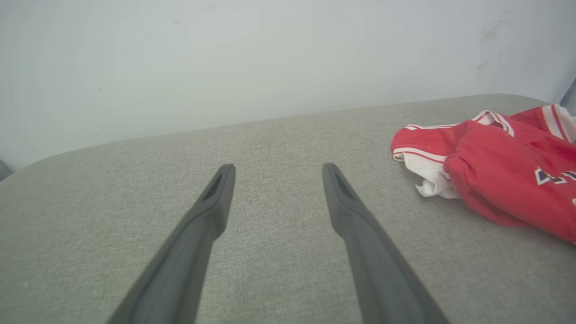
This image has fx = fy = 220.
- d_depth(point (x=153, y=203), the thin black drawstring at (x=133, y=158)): not visible
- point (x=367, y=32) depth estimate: 0.53 m
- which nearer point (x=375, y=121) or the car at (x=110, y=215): not in frame
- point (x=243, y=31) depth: 0.48 m
